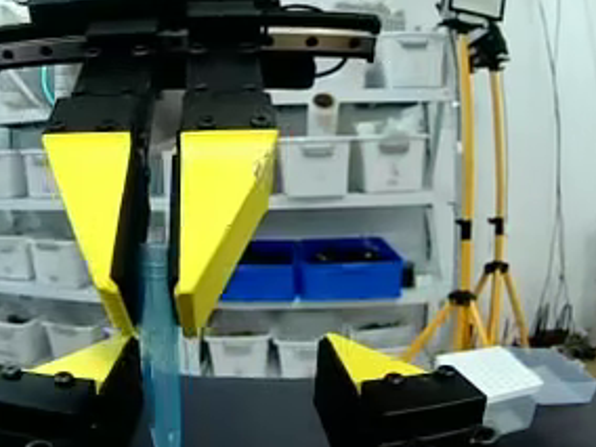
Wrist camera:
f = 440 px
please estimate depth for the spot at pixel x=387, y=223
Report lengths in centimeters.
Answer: Around 231.8 cm.
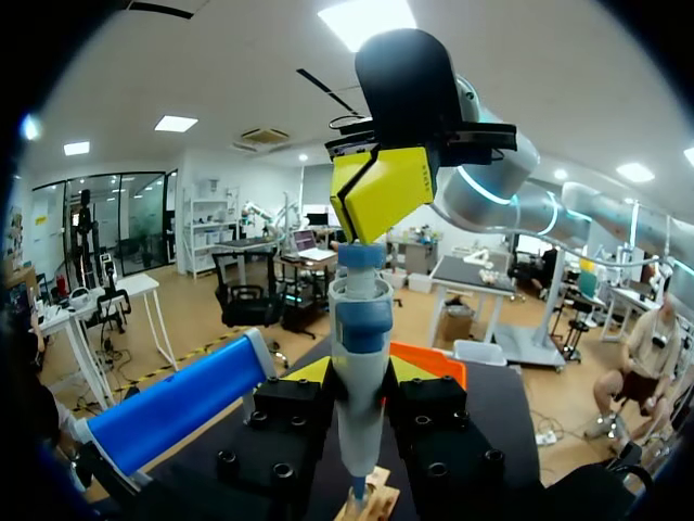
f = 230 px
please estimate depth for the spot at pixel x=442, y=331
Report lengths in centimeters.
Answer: Around 226.3 cm.
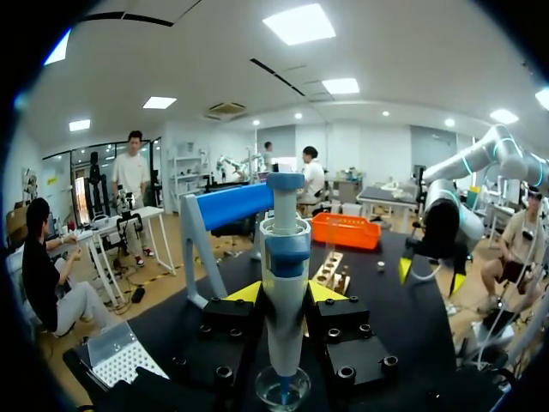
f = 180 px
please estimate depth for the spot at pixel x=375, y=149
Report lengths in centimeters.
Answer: Around 462.8 cm.
